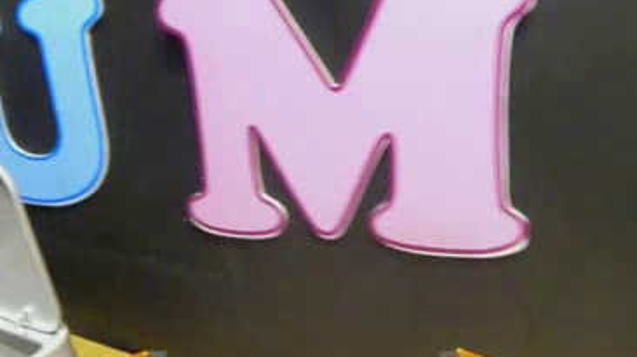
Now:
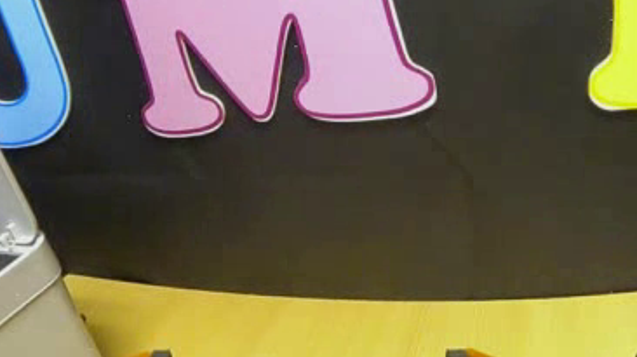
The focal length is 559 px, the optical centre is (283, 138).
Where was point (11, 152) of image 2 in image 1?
[31, 214]
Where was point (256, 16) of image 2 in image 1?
[348, 127]
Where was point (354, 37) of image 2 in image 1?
[453, 170]
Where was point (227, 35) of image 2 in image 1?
[308, 141]
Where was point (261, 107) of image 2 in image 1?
[330, 223]
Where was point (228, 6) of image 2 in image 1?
[318, 110]
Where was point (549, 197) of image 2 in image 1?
[604, 343]
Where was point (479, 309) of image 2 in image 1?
out of view
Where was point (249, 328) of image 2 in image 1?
out of view
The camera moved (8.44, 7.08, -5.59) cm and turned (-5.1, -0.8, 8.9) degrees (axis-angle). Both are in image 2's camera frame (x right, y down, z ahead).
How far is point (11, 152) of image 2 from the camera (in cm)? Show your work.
Same point in image 1: (31, 214)
Lens distortion: too large to triangulate
Depth ≈ 76.0 cm
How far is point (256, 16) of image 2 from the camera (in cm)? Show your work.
Same point in image 1: (348, 127)
Lens distortion: too large to triangulate
Depth ≈ 54.1 cm
